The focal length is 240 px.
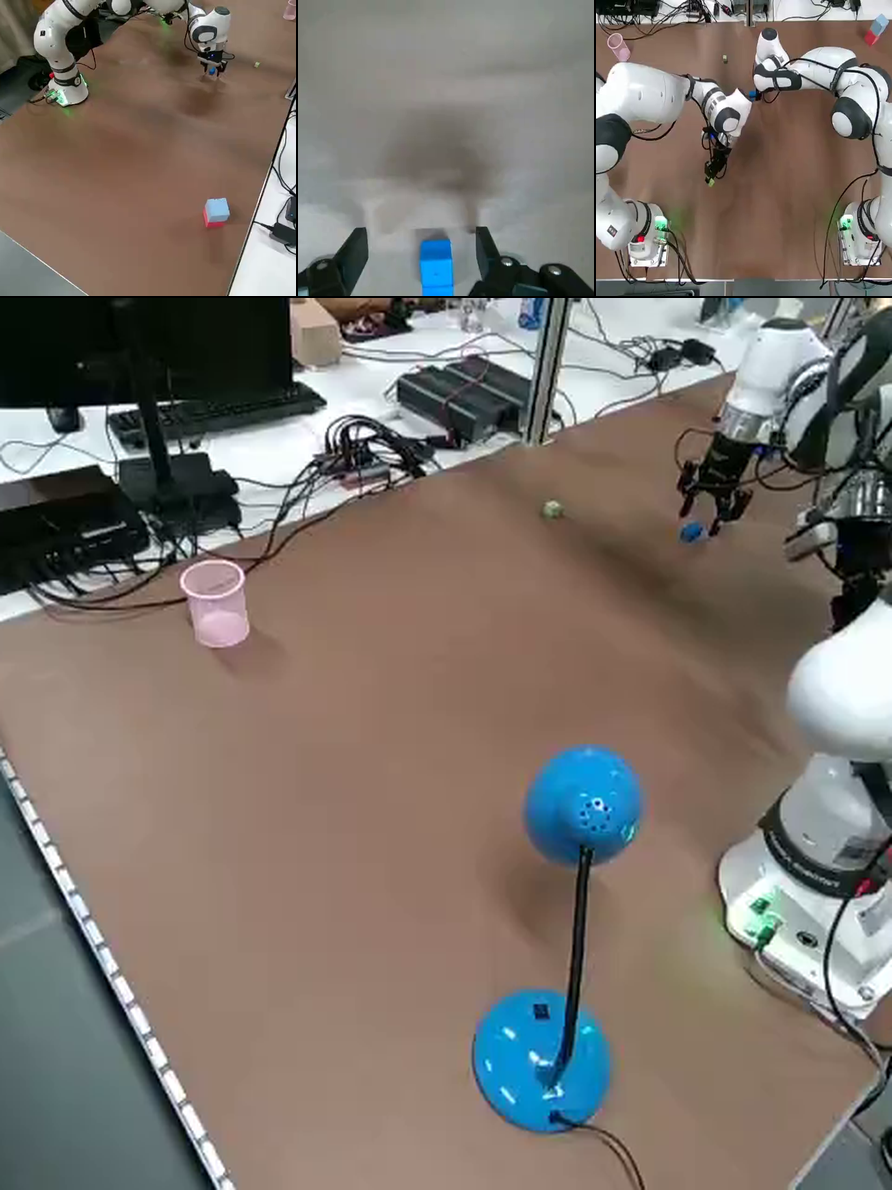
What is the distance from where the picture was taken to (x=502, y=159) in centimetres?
15.2

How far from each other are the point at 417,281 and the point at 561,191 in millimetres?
117

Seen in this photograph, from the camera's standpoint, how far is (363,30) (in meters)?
0.131

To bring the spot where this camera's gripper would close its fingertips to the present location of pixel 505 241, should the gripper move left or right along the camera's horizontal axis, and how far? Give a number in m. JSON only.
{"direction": "right", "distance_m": 0.056}

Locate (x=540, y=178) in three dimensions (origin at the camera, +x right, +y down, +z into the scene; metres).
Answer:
(0.061, 0.019, 0.156)

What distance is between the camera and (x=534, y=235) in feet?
0.542

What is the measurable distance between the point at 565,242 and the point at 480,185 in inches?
2.92

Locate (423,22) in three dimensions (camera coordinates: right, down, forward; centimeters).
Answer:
(-1.3, -7.0, 13.2)

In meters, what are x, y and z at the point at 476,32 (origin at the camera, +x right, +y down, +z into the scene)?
(0.017, -0.065, 0.135)

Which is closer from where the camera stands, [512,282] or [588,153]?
[512,282]

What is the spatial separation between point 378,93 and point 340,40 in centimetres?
3.5

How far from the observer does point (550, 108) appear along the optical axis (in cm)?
14.7

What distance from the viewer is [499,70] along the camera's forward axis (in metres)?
0.140

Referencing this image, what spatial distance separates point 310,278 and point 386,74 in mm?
106

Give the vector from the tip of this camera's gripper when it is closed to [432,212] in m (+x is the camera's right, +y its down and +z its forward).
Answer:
(0.006, -0.013, 0.003)

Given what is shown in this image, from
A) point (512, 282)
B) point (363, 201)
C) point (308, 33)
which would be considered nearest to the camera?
point (512, 282)

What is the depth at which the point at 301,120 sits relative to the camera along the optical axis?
5.52 inches

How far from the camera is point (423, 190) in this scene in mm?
154

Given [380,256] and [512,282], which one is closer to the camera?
[512,282]

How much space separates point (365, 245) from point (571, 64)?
0.161 metres

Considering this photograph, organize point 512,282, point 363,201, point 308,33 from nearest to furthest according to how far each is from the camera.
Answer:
point 512,282
point 308,33
point 363,201

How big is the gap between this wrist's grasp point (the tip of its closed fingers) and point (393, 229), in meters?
0.021

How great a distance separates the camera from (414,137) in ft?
0.480

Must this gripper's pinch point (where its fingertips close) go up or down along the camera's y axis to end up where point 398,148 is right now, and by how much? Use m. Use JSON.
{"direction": "up", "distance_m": 0.055}

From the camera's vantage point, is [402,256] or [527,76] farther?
[402,256]

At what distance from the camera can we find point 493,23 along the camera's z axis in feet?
0.441

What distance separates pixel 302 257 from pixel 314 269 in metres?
0.081
